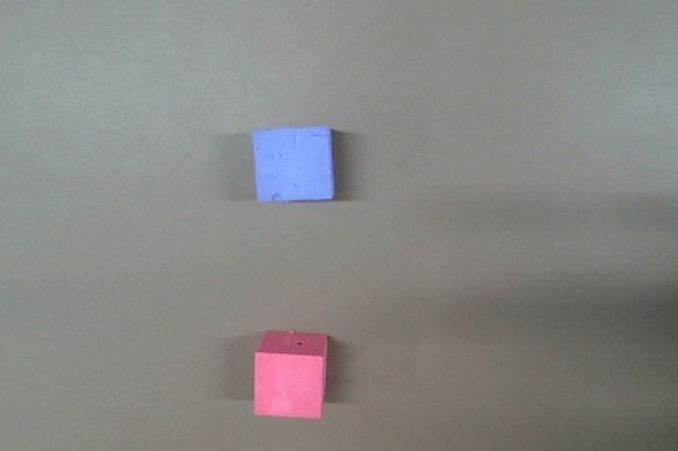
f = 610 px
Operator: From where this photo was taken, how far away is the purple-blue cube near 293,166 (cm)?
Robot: 49.2 centimeters
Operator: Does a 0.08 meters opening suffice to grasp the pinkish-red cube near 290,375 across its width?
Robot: yes
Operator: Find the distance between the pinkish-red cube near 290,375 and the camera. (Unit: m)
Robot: 0.528 meters
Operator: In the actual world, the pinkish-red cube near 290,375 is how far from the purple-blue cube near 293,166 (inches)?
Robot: 7.0 inches
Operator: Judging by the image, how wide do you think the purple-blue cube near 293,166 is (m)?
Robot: 0.063 meters
